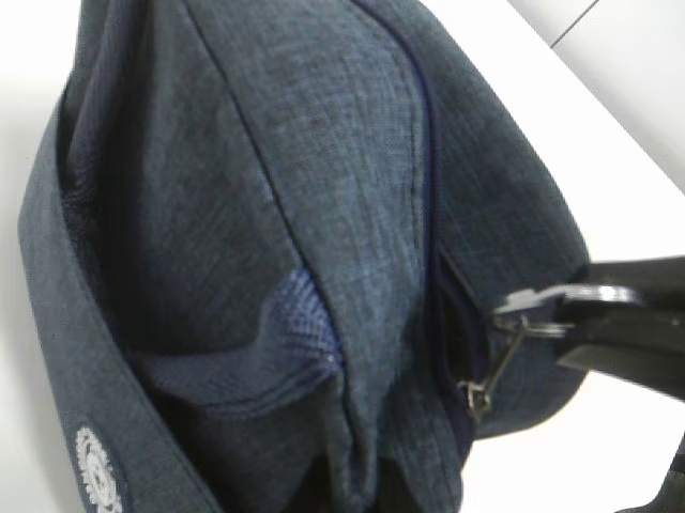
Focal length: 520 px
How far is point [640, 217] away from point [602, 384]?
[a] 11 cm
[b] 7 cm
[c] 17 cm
c
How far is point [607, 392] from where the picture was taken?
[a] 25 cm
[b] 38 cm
b
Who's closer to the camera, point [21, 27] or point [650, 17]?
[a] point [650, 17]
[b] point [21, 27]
b
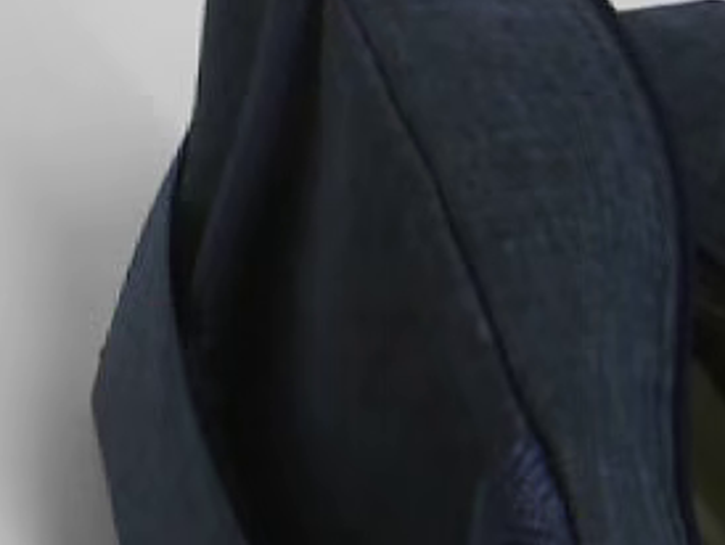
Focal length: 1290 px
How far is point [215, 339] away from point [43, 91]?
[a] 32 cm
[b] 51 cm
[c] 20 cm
c
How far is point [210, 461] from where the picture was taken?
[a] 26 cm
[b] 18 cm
a
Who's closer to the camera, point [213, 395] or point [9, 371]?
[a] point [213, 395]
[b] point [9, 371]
a
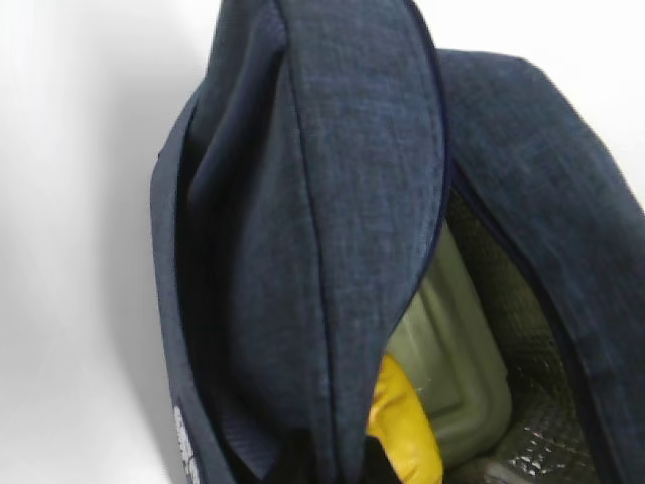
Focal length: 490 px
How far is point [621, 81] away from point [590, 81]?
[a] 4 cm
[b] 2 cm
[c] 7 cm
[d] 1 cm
a
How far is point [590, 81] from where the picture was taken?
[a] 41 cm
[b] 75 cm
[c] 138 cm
a
